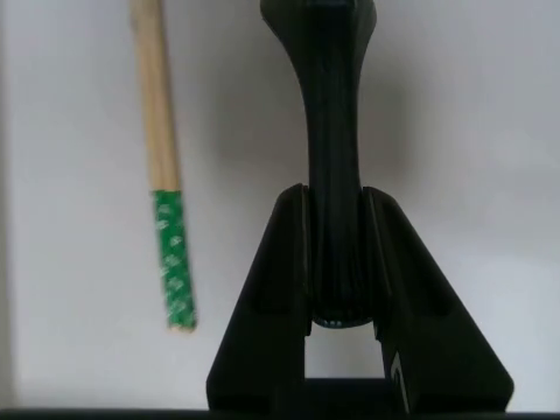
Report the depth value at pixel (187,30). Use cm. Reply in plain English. The camera is 19.3 cm from pixel (187,30).
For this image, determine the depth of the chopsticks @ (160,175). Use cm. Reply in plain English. I'd say 20.0 cm.
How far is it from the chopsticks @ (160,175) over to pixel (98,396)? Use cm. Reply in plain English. That's roughly 13.6 cm.
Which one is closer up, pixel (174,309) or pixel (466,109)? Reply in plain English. It looks like pixel (466,109) is nearer.
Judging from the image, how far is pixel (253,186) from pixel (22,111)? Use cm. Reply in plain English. Somewhere around 12.4 cm.
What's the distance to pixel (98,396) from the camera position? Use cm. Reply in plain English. Depth: 22.7 cm.
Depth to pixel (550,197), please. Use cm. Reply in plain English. Estimated at 17.9 cm.
